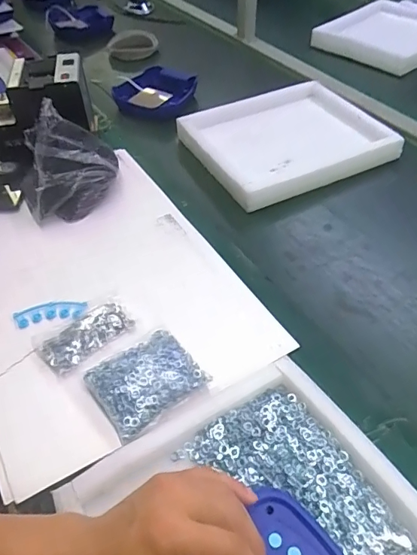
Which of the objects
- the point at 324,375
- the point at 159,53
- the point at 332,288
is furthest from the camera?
the point at 159,53

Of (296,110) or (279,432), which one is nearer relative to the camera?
(279,432)

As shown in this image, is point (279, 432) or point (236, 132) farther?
point (236, 132)

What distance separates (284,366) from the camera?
1.692ft

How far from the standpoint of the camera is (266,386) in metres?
0.503

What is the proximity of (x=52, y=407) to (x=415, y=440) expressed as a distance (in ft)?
1.376

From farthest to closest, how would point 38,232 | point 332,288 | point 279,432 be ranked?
point 38,232
point 332,288
point 279,432

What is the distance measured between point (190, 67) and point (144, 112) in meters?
0.245

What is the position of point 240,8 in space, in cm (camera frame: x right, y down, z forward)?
(8.9, -74.7, 123.4)

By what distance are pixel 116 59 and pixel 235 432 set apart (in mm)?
1089

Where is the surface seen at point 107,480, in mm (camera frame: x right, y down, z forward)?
(-101, 203, 444)

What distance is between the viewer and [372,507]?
42.6 centimetres

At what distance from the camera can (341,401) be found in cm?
52.3

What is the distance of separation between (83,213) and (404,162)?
59.1 cm

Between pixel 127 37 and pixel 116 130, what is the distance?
40.8 centimetres

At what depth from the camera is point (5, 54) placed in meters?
1.201

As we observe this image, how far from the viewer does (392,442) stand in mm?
492

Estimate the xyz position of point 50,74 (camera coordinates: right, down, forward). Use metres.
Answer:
(-0.298, -0.384, 0.839)

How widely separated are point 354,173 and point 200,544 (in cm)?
69.3

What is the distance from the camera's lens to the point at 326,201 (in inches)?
31.19

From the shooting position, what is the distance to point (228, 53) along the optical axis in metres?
1.159

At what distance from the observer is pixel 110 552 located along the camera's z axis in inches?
12.46

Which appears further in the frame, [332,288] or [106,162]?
[106,162]
